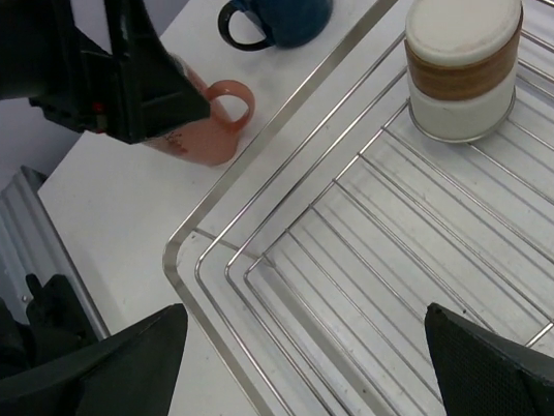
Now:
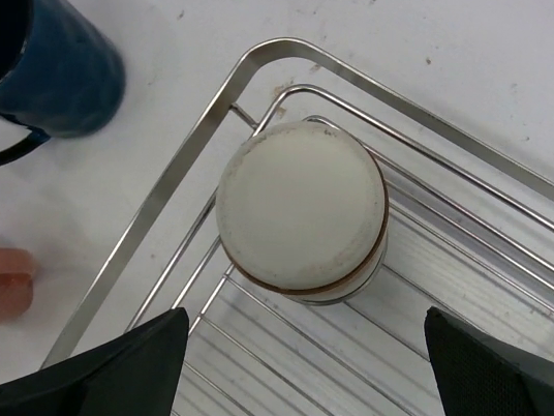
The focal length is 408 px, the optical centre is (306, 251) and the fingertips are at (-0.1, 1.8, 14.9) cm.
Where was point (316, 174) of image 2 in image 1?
out of view
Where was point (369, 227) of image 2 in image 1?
[507, 23]
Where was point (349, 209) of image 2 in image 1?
[495, 12]
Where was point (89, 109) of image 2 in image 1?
[308, 20]
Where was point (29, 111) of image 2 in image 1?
[274, 8]
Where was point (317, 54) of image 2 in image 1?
out of view
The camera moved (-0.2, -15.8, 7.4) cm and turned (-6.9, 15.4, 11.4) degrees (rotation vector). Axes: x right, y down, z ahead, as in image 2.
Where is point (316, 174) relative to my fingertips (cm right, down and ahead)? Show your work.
Same point in image 1: out of view, so can't triangulate
Estimated depth ≈ 15.1 cm
Right of the camera = (x − centre x) × depth / focal length = (316 − 306) × 15.1 / 408 = 0.4 cm
Down from the camera = (y − centre y) × depth / focal length = (174 − 251) × 15.1 / 408 = -2.8 cm
Offset = (right, down, depth) − fingertips = (0.4, -2.8, 15.1) − (-0.1, 1.8, 14.9) = (0.5, -4.6, 0.2) cm
Would closing now pinch that exact spot? no
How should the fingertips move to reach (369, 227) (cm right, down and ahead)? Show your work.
Same point in image 1: (507, 23)
Lens distortion: small
Corrected for the turn = (507, 23) rotated by (6.9, -15.4, -11.4) degrees = (343, -51)
Shift in y = -51 − 227 = -278 px
Pixels from centre = -51 − 251 = -302 px
Depth = (focal length × move down − pixels from centre × move ahead) / shift = (408 × (-15.8) − (-302) × 7.4) / (-278) = (-6446.4 − (-2234.8)) / (-278) = -4211.6 / (-278) = 15.1 cm
Right of the camera = (x − centre x) × depth / focal length = (369 − 306) × 15.1 / 408 = 2.3 cm
Down from the camera = (y − centre y) × depth / focal length = (227 − 251) × 15.1 / 408 = -0.9 cm
Offset = (right, down, depth) − fingertips = (2.3, -0.9, 15.1) − (-0.1, 1.8, 14.9) = (2.4, -2.7, 0.2) cm
Would closing now pinch that exact spot? no
